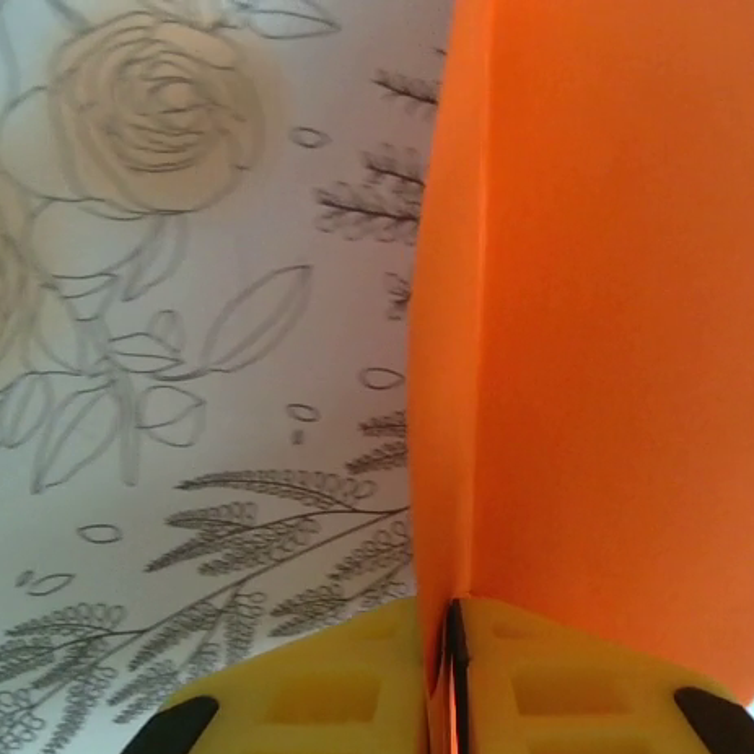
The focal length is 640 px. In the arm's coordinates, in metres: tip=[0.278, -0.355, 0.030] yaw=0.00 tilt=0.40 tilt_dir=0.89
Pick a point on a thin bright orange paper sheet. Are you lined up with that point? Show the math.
Thin bright orange paper sheet: at (681, 310)
Spot straight below the gripper: (424, 583)
Error right in the image ≈ 0.043 m
Error up in the image ≈ 0.045 m
Image right, in the arm's axes = (cos(yaw), sin(yaw)) = (cos(0.00), sin(0.00)) = (1.000, 0.000)
Image up, in the arm's axes = (-sin(yaw), cos(yaw)) = (0.000, 1.000)
Move = error right × image right + error up × image up = 0.043 × (1.000, 0.000) + 0.045 × (0.000, 1.000) = (0.043, 0.045) m
Target = tip + move = (0.278, -0.355) + (0.043, 0.045) = (0.321, -0.310) m
Length of the move = √(0.043² + 0.045²) = 0.062 m
Lined up (within 0.02 m)? 0.062 ≥ 0.02, so no
